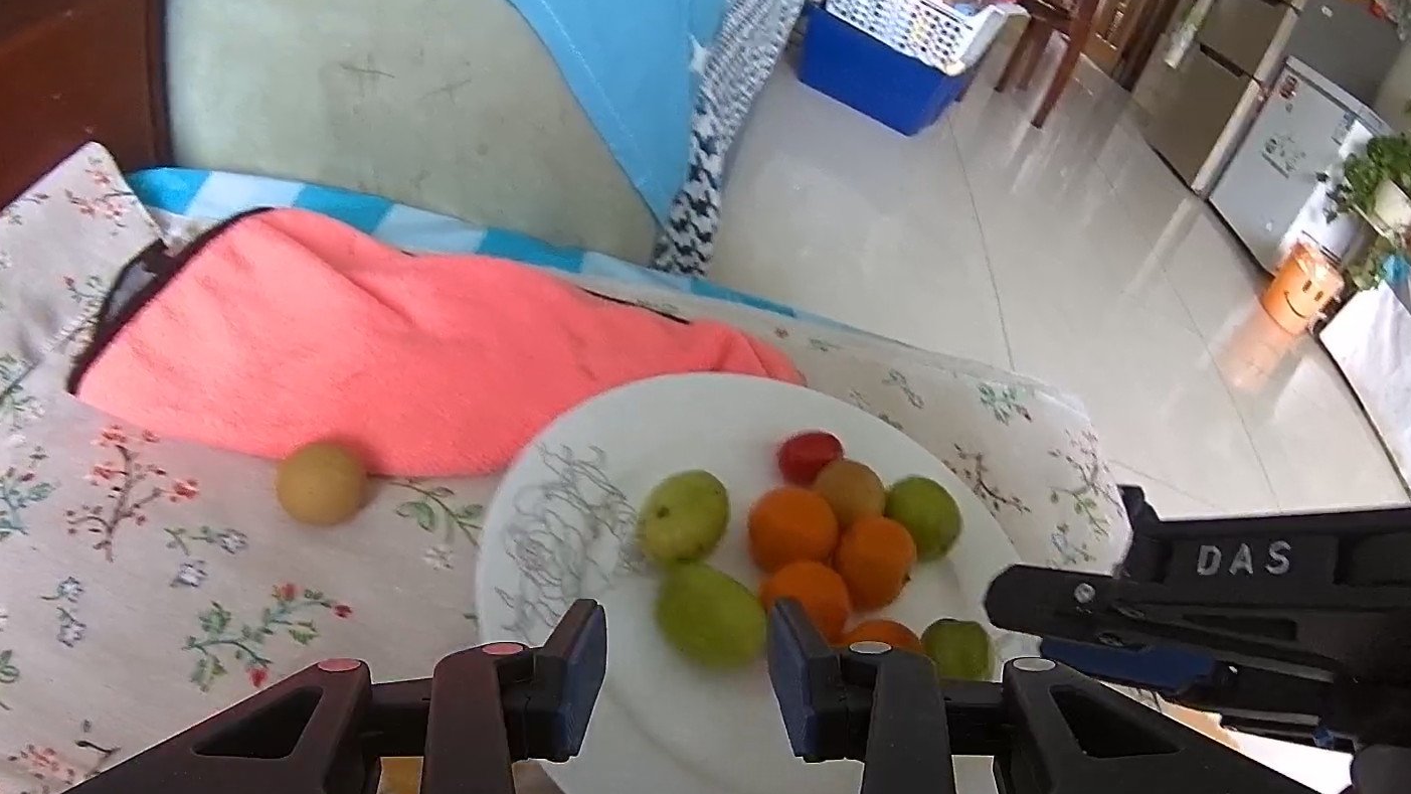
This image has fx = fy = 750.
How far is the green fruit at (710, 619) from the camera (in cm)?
21.3
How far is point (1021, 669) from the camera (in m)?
0.092
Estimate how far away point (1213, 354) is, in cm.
135.6
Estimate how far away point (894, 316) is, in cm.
102.5
